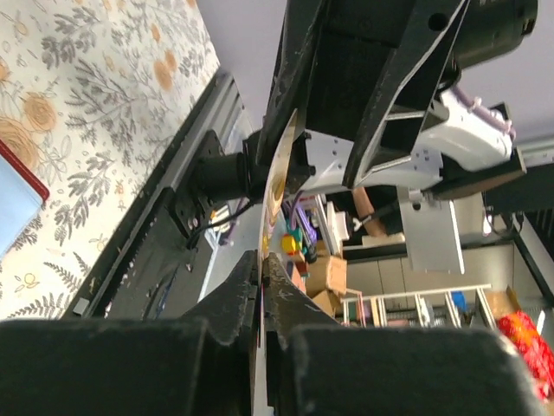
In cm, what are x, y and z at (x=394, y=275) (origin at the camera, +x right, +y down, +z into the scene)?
(150.2, 86.0, 480.7)

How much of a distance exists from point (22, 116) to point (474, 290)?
472.8cm

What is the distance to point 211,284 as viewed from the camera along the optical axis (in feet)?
1.616

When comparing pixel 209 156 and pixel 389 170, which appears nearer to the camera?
pixel 389 170

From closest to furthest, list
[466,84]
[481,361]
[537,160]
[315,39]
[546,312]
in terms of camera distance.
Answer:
[481,361], [315,39], [466,84], [537,160], [546,312]

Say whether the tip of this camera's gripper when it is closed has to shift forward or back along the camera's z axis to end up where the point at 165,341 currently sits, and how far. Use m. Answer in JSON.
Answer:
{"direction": "back", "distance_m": 0.116}

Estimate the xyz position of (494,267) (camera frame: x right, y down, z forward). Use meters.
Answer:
(2.643, 0.720, 4.566)

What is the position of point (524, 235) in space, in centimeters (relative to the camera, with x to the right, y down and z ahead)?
(302.8, 33.4, 461.7)

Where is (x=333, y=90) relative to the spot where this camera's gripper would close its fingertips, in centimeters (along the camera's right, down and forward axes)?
(3.7, -8.2, 4.9)

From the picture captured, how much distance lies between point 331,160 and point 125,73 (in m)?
0.256

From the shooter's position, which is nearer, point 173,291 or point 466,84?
point 173,291

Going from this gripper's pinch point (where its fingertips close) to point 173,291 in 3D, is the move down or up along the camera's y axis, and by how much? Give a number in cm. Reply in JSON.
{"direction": "down", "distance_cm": 7.1}

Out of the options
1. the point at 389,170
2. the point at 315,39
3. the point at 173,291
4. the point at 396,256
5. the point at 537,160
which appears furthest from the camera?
the point at 396,256

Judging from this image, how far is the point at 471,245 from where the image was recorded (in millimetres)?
5002

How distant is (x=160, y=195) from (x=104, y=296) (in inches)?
5.48

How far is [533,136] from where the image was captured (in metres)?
0.771

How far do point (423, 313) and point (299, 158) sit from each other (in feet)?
14.272

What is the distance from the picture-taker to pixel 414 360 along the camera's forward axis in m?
0.032

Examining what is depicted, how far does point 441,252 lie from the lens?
3.493 feet

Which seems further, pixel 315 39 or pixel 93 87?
pixel 93 87

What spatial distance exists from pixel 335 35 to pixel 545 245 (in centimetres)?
527.4

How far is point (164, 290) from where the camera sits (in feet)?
1.271

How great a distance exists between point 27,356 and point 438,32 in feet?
0.565

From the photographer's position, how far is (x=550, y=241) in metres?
4.283

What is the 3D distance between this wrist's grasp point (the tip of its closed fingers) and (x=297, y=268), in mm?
804

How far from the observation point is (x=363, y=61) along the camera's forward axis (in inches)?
7.42

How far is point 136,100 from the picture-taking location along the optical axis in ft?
1.323
